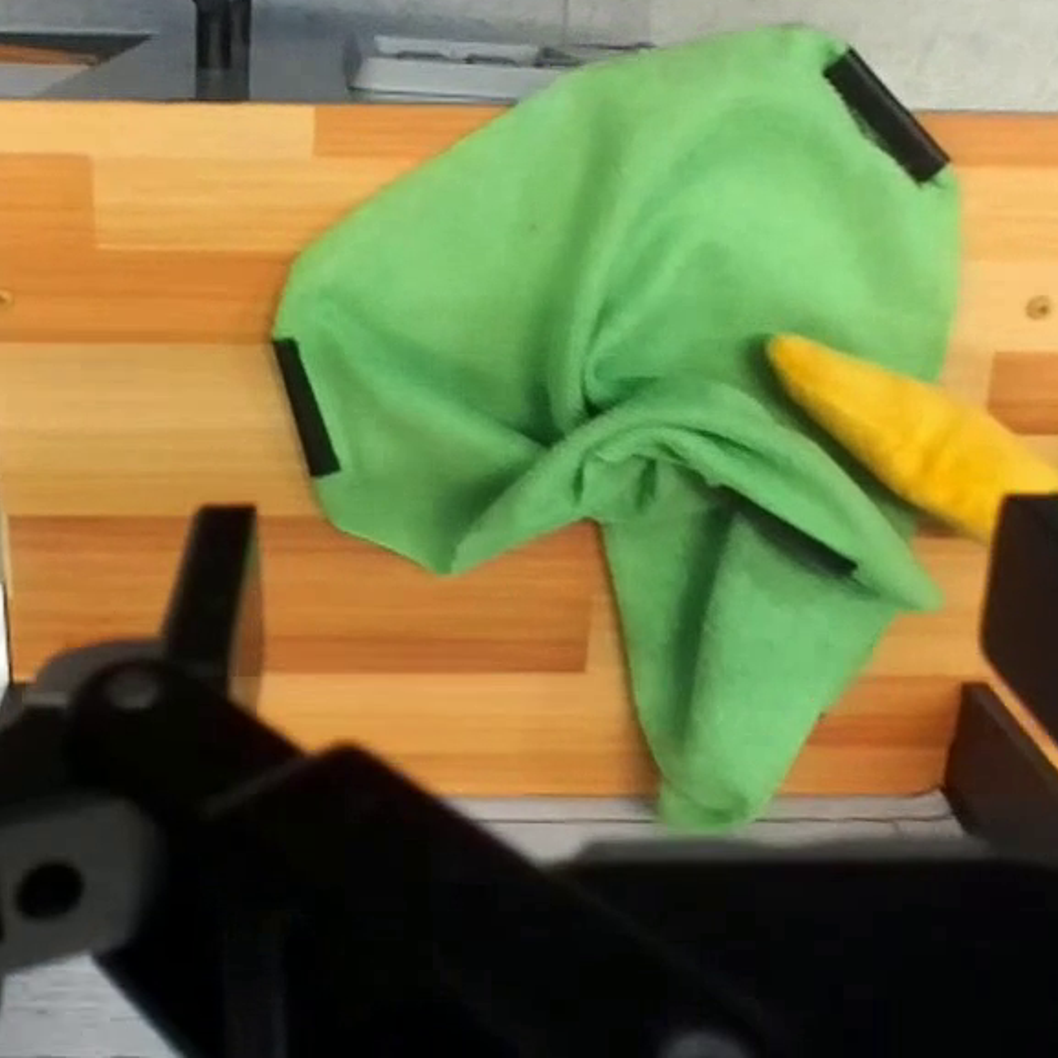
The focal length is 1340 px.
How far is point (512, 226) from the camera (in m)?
0.39
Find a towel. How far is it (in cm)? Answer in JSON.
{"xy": [477, 308], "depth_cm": 39.6}
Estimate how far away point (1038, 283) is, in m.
0.41
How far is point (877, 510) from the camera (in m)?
0.37
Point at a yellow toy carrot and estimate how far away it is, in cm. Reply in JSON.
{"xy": [906, 433], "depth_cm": 38.3}
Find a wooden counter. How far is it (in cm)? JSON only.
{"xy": [147, 288], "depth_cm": 42.9}
